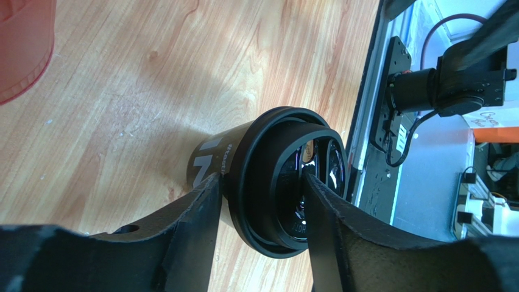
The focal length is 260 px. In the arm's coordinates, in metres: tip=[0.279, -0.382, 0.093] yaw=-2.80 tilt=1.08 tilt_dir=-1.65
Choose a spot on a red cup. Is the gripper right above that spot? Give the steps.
Red cup: pixel (27, 15)
Where the gripper would land: (261, 180)
Offset right in the picture ~ -0.110 m
Offset up in the picture ~ 0.089 m
Picture right, in the arm's axes = (cos(yaw), sin(yaw)) = (cos(-2.80), sin(-2.80)) = (-0.942, -0.335)
Picture up, in the arm's axes = (-sin(yaw), cos(yaw)) = (0.335, -0.942)
Move = offset right * picture right + offset up * picture up = -0.110 * (-0.942, -0.335) + 0.089 * (0.335, -0.942) = (0.133, -0.047) m
Goal = tip + move = (0.279, -0.382) + (0.133, -0.047) = (0.412, -0.429) m
Distance to move = sqrt(0.133**2 + (-0.047)**2) = 0.141 m
Lined up (within 0.02 m)? 0.141 >= 0.02, so no
